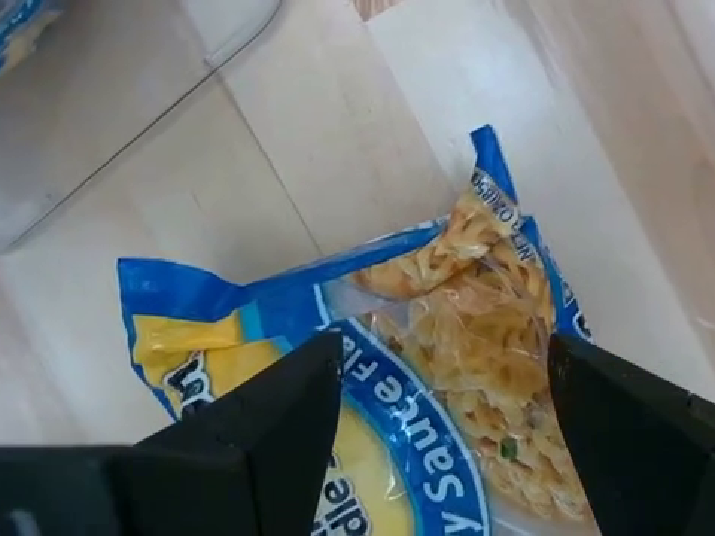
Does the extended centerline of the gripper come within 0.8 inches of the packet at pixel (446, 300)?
yes

